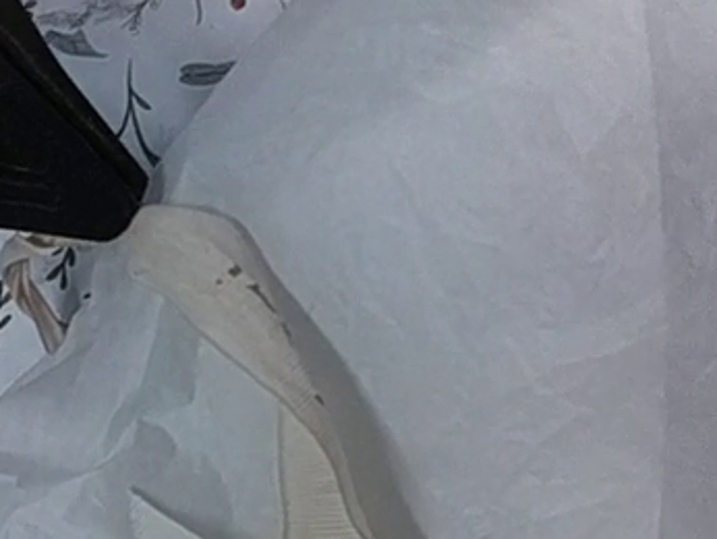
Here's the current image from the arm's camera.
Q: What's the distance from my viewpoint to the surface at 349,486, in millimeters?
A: Depth: 121 millimeters.
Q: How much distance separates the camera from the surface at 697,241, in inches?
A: The surface at 697,241 sits about 4.3 inches away.
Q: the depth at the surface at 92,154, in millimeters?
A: Roughly 138 millimeters from the viewpoint.
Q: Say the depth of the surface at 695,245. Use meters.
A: 0.109 meters.
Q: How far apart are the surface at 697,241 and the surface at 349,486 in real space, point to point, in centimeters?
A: About 7.3 centimeters, straight-line.
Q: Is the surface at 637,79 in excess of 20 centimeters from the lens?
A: No.
